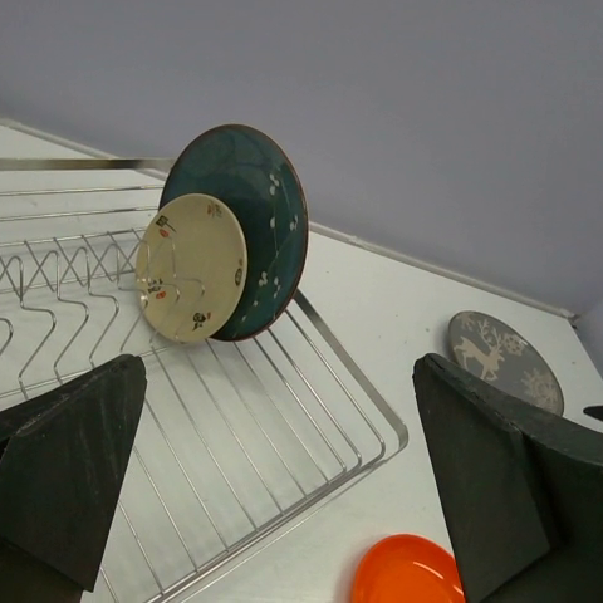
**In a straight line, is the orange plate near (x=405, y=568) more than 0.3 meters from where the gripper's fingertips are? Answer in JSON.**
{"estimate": true}

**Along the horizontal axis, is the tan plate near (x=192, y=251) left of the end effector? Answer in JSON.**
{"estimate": true}

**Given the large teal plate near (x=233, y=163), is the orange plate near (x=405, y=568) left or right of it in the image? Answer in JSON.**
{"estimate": "right"}

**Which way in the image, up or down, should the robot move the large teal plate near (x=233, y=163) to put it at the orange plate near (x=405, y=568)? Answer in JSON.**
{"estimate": "down"}

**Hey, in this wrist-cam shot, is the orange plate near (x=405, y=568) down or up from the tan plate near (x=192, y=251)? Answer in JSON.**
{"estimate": "down"}

